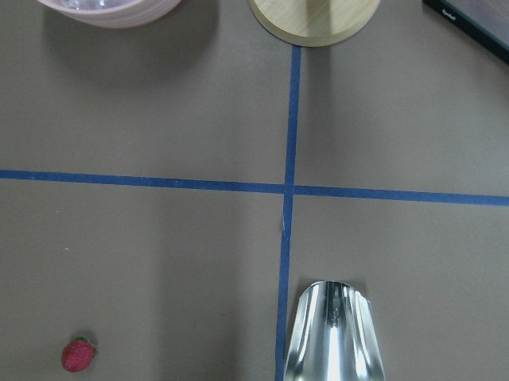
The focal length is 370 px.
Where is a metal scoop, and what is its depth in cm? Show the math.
Location: (332, 343)
Opposite edges: (293, 330), (374, 330)
Span in pixels = 374 - 293 = 81 px
Physical span ≈ 8.1 cm
Distance = focal length · physical span / span in pixels = 370 · 8.1 / 81 = 37.0 cm
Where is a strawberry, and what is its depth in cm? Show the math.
Location: (78, 353)
Opposite edges: (67, 345), (88, 366)
Span in pixels = √((88 - 67)² + (366 - 345)²) = 30 px
Physical span ≈ 3.1 cm
Distance = focal length · physical span / span in pixels = 370 · 3.1 / 30 = 38.2 cm
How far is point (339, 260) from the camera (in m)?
0.387
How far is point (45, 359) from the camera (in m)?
0.402
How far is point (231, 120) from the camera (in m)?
0.402
